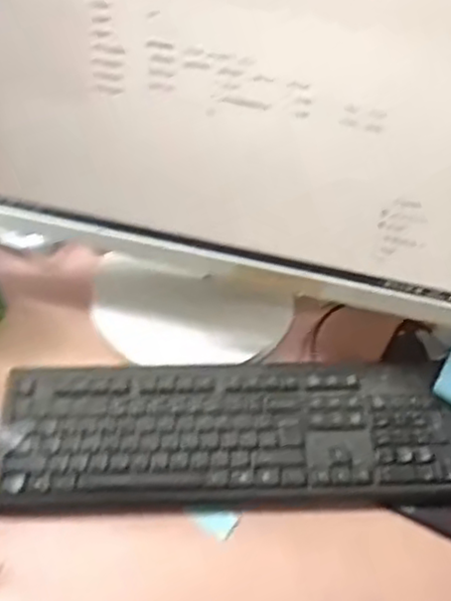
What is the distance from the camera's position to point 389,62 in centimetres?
55.0

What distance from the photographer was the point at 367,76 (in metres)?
0.562

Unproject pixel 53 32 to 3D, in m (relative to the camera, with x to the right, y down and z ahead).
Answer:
(-0.144, -0.224, 0.609)

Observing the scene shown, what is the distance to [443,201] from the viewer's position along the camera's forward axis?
0.596 m

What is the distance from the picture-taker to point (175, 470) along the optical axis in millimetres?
650

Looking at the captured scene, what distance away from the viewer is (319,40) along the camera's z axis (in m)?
0.552

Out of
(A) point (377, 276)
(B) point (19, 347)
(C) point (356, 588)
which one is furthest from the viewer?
(B) point (19, 347)

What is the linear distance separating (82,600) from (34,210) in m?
0.370

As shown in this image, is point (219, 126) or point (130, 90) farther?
point (219, 126)

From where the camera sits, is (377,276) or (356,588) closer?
(356,588)

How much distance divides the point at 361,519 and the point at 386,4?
425mm

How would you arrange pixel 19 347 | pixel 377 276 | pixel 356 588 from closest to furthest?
pixel 356 588 → pixel 377 276 → pixel 19 347

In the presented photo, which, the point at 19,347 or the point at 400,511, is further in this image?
the point at 19,347

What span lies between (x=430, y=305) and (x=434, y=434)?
0.424 feet

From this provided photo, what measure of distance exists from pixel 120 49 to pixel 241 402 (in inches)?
13.27

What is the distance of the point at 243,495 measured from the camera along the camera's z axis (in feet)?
2.097

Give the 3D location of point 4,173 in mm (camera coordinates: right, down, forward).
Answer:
(-217, -124, 706)

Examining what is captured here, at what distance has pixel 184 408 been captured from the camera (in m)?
0.683

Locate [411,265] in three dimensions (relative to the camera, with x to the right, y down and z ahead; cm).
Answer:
(17.0, -3.1, 63.4)

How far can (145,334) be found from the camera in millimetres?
753

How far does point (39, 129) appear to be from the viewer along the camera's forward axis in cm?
68.1

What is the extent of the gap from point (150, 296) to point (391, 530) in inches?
13.93

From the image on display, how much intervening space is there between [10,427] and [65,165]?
263mm
